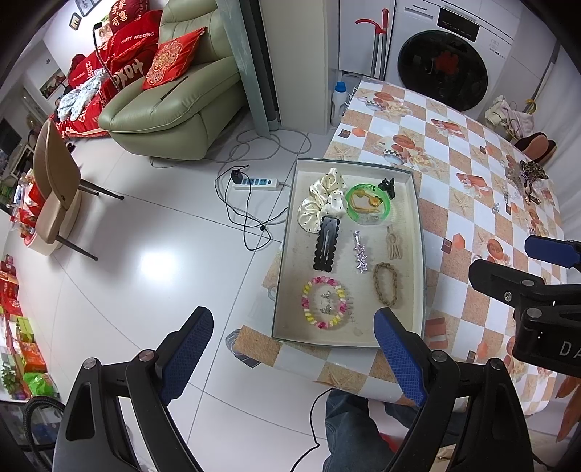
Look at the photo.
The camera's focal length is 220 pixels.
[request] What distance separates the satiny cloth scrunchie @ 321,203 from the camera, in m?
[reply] approx. 0.338 m
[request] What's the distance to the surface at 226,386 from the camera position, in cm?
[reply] approx. 76.8 cm
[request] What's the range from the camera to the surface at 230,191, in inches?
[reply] approx. 41.9 in
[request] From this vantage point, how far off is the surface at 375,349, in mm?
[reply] approx. 282 mm
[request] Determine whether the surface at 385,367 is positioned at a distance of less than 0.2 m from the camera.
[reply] no
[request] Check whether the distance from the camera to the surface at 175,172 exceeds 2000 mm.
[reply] no
